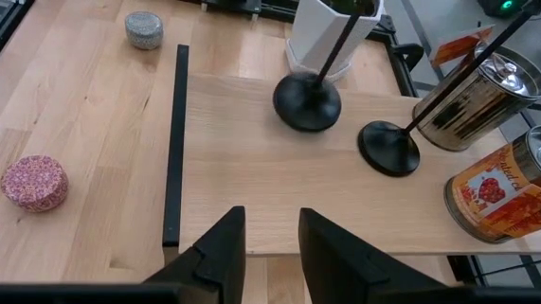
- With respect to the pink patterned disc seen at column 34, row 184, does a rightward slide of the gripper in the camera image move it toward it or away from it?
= away from it
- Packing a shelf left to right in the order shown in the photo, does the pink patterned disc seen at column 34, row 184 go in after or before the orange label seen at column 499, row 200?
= before
